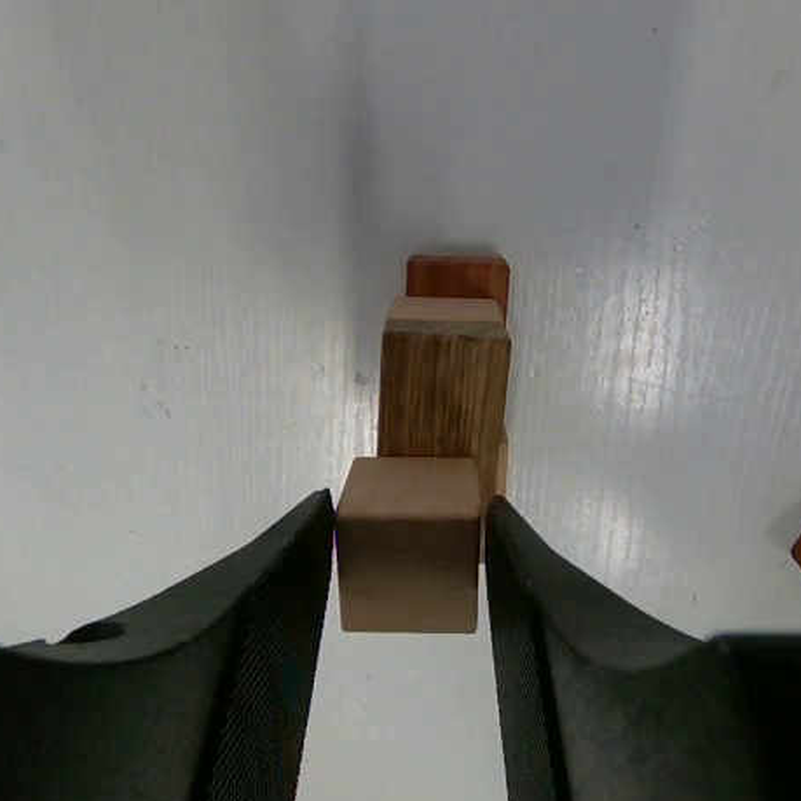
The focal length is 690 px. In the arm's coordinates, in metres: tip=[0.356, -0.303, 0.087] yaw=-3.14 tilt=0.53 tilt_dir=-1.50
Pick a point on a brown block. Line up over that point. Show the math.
Brown block: pixel (444, 384)
Where the gripper would land: (406, 504)
Gap right in the image ≈ 0.007 m
Gap up in the image ≈ 0.021 m
Image right, in the arm's axes = (cos(yaw), sin(yaw)) = (cos(-3.14), sin(-3.14)) = (-1.000, -0.002)
Image up, in the arm's axes = (-sin(yaw), cos(yaw)) = (0.002, -1.000)
Move = gap right × image right + gap up × image up = 0.007 × (-1.000, -0.002) + 0.021 × (0.002, -1.000) = (-0.007, -0.021) m
Goal = tip + move = (0.356, -0.303) + (-0.007, -0.021) = (0.349, -0.324) m
Length of the move = √((-0.007)² + (-0.021)²) = 0.022 m
Lined up already (within 0.02 m)? 0.022 ≥ 0.02, so no
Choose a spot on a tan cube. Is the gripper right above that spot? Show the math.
Tan cube: pixel (407, 543)
Where the gripper would land: (406, 504)
Gap right in the image ≈ 0.001 m
Gap up in the image ≈ -0.003 m
Image right, in the arm's axes = (cos(yaw), sin(yaw)) = (cos(-3.14), sin(-3.14)) = (-1.000, -0.002)
Image up, in the arm's axes = (-sin(yaw), cos(yaw)) = (0.002, -1.000)
Move = gap right × image right + gap up × image up = 0.001 × (-1.000, -0.002) + (-0.003) × (0.002, -1.000) = (-0.001, 0.003) m
Goal = tip + move = (0.356, -0.303) + (-0.001, 0.003) = (0.355, -0.300) m
Length of the move = √((-0.001)² + 0.003²) = 0.003 m
Lined up (within 0.02 m)? 0.003 < 0.02, so yes
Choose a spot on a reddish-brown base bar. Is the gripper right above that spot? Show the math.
Reddish-brown base bar: pixel (458, 278)
Where the gripper would land: (406, 504)
Gap right in the image ≈ 0.009 m
Gap up in the image ≈ 0.039 m
Image right, in the arm's axes = (cos(yaw), sin(yaw)) = (cos(-3.14), sin(-3.14)) = (-1.000, -0.002)
Image up, in the arm's axes = (-sin(yaw), cos(yaw)) = (0.002, -1.000)
Move = gap right × image right + gap up × image up = 0.009 × (-1.000, -0.002) + 0.039 × (0.002, -1.000) = (-0.009, -0.039) m
Goal = tip + move = (0.356, -0.303) + (-0.009, -0.039) = (0.347, -0.342) m
Length of the move = √((-0.009)² + (-0.039)²) = 0.040 m
Lined up (within 0.02 m)? 0.040 ≥ 0.02, so no
